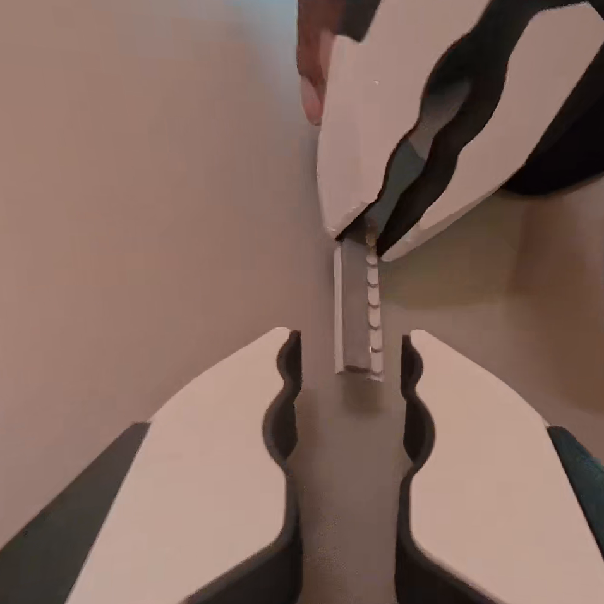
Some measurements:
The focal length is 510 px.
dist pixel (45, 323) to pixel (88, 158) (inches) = 2.3
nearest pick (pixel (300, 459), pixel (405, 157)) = pixel (300, 459)
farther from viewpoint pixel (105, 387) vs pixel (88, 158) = pixel (88, 158)
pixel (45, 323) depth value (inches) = 5.9
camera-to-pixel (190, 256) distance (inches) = 7.0
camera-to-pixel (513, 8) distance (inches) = 5.9
